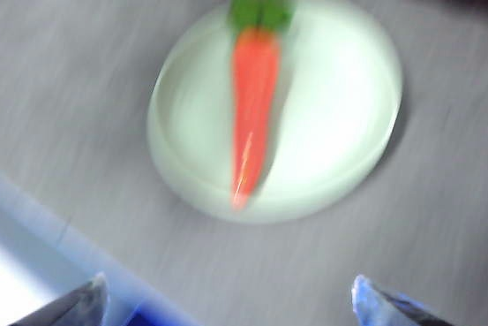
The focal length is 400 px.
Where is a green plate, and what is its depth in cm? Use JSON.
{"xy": [336, 102], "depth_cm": 33.1}
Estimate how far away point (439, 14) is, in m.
0.339
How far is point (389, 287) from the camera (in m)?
0.284
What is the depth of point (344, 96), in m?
0.330
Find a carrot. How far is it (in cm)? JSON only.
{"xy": [258, 19], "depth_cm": 32.5}
